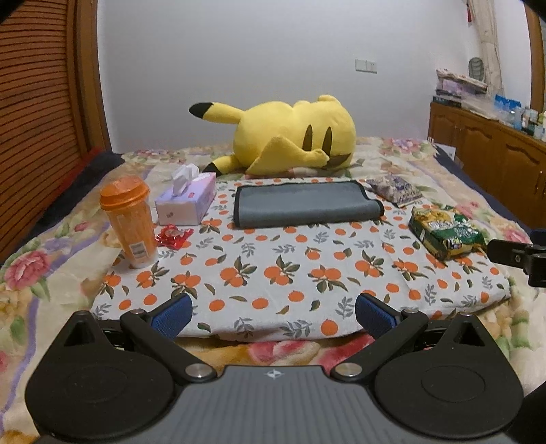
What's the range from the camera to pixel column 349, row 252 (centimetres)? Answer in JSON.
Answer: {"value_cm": 41.0}
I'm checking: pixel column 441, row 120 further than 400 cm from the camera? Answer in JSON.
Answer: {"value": false}
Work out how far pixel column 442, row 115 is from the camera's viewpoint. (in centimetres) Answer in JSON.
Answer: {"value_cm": 146.2}
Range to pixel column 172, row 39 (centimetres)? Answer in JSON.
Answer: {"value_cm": 126.9}
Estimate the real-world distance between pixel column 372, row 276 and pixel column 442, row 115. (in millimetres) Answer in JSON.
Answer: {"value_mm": 1852}
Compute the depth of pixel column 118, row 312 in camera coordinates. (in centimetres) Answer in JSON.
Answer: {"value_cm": 29.9}
